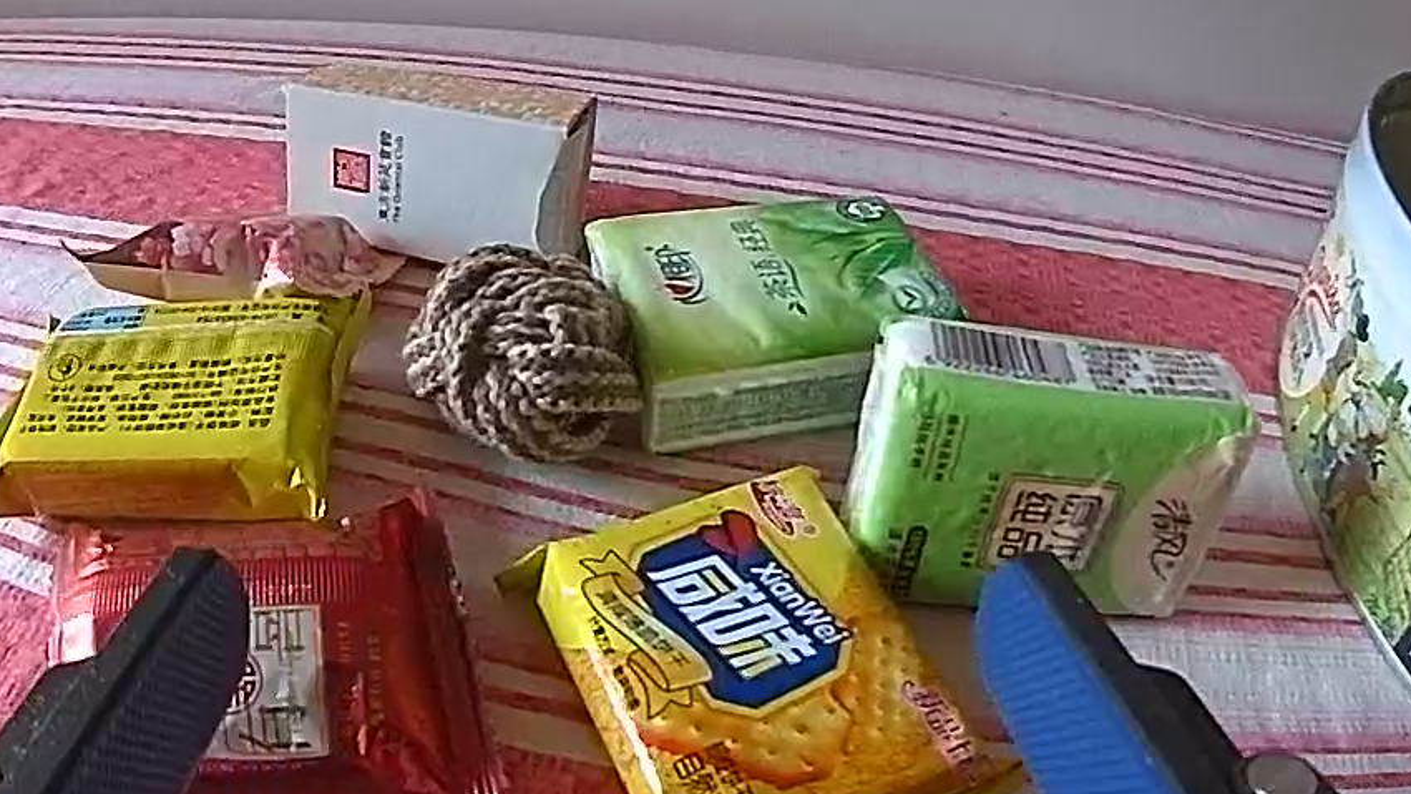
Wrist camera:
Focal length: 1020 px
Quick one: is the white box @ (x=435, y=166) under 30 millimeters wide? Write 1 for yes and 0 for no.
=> 0
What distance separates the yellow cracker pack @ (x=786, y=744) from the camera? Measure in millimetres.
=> 131 millimeters
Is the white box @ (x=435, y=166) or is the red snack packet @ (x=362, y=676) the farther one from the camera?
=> the white box
